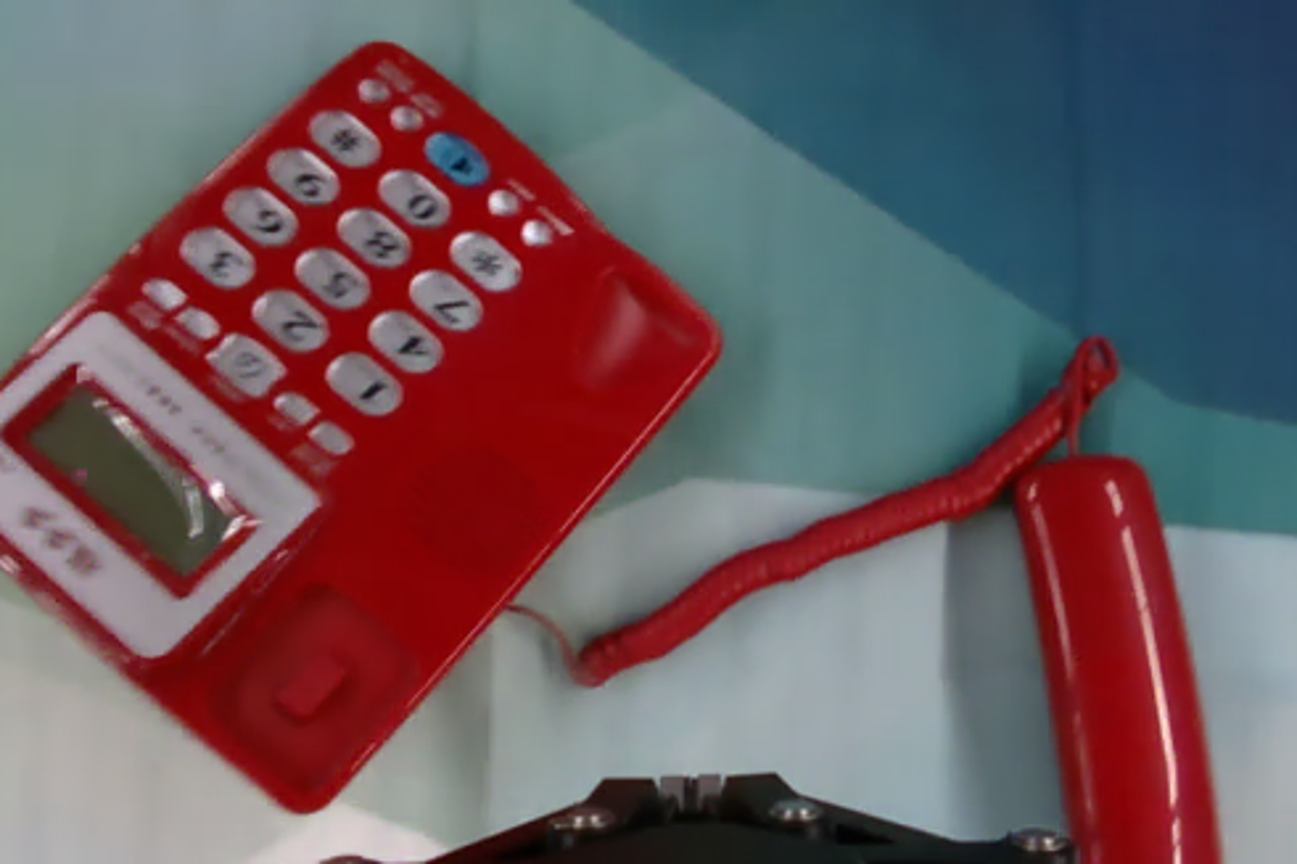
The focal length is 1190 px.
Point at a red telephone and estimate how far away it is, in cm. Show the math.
Location: (323, 418)
Endpoints: (105, 653), (549, 172)
Span in the image = √((549 - 105)² + (653 - 172)²) = 655 px
True span ≈ 20.2 cm
Depth = focal length · true span / span in the image = 1190 · 20.2 / 655 = 36.7 cm
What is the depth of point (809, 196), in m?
0.42
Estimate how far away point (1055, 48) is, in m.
0.43
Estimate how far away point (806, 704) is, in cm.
41.6
